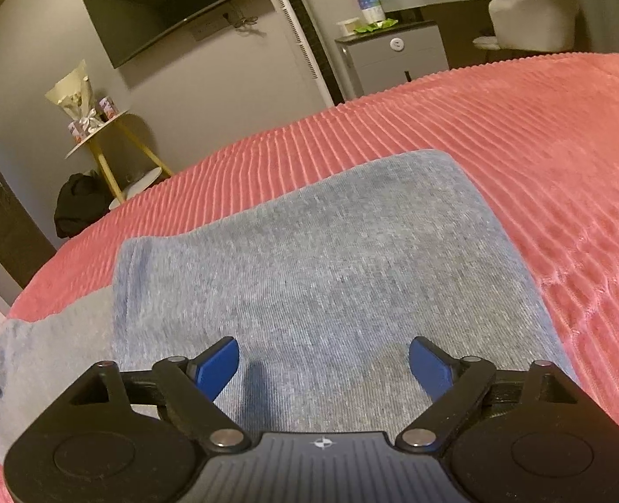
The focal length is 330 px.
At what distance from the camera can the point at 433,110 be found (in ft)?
1.10

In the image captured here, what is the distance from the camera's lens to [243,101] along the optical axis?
1.68 metres

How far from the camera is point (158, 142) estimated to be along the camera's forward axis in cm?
176.8

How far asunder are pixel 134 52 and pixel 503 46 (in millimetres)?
1777

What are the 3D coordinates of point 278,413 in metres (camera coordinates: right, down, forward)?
(-0.014, 0.066, 0.123)

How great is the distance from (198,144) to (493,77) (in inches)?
68.93

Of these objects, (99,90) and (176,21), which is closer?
(176,21)

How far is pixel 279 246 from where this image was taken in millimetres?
189

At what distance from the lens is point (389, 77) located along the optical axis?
1193mm

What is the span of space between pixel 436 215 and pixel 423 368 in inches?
3.82

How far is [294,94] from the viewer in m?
1.68

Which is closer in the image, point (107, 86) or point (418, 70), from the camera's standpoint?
point (418, 70)

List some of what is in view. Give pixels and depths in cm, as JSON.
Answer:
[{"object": "folded pants", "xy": [319, 249], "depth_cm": 17.6}]

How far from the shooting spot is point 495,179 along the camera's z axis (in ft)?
0.68

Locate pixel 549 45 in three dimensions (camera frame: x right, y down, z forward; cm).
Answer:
(91.5, -83.2, 82.5)

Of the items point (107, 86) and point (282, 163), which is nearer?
point (282, 163)

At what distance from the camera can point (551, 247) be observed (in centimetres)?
14.6

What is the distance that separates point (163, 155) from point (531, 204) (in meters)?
2.03
